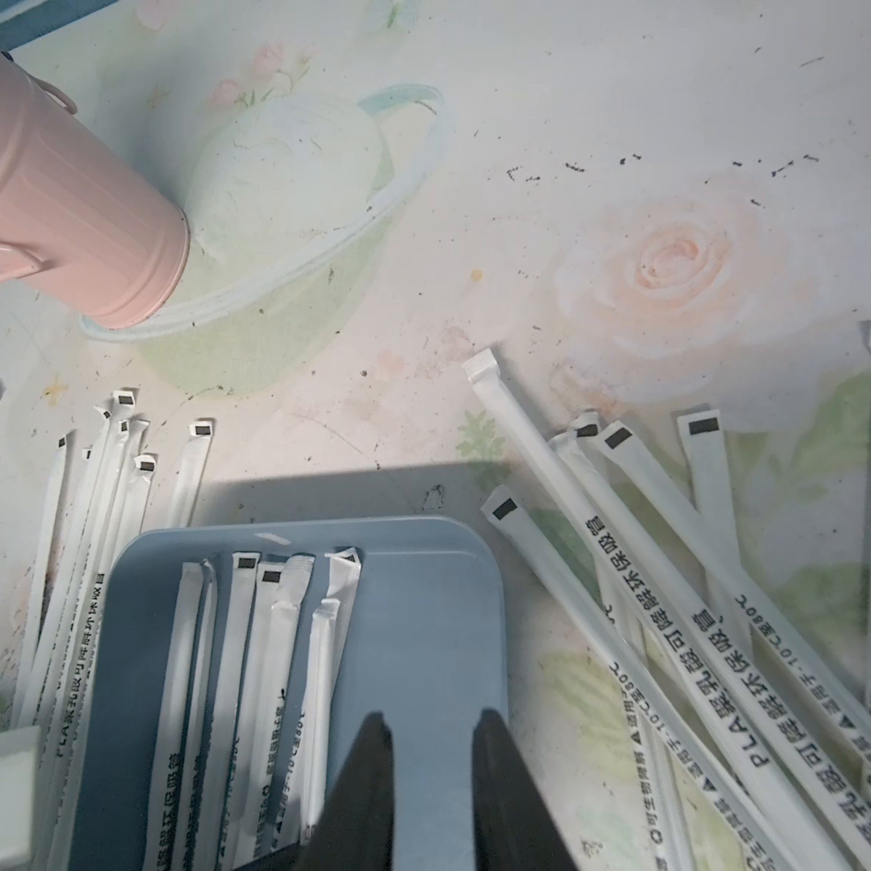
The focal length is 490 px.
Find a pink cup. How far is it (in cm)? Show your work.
Position in the image: (32, 201)
Opposite edges: (6, 280), (100, 141)
Apparent span = √((100 - 6)² + (280 - 141)²) = 168 px
Physical span ≈ 8.8 cm
Depth = focal length × physical span / apparent span = 490 × 8.8 / 168 = 25.7 cm
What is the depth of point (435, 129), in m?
0.282
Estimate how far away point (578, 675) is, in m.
0.195
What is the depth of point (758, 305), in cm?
20.4
